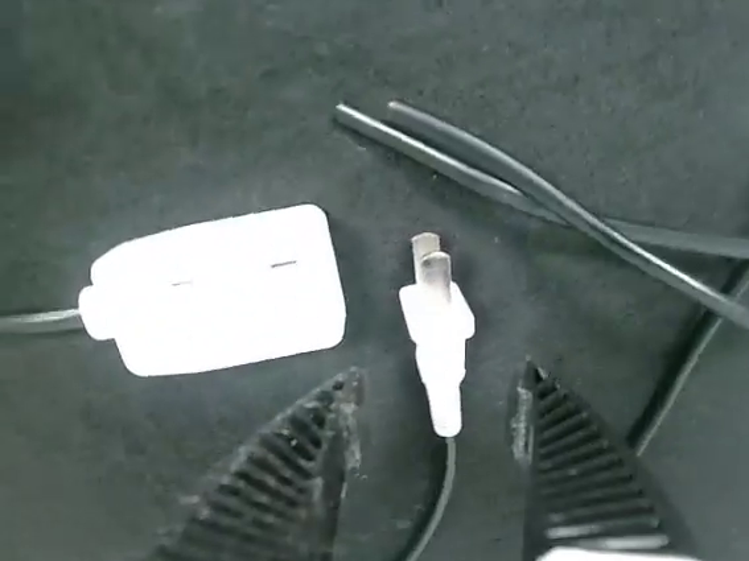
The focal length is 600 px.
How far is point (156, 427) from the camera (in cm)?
15.6
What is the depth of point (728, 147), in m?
0.147
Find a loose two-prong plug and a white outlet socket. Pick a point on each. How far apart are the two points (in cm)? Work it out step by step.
Loose two-prong plug: at (436, 322), depth: about 14.2 cm
White outlet socket: at (217, 287), depth: about 12.6 cm
Difference in the image plane: about 4.7 cm
Depth difference = 14.2 - 12.6 = 1.6 cm
Distance = sqrt(difference in the image plane^2 + depth difference^2) = sqrt(4.7^2 + 1.6^2) = 5.0 cm
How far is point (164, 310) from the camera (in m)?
0.127
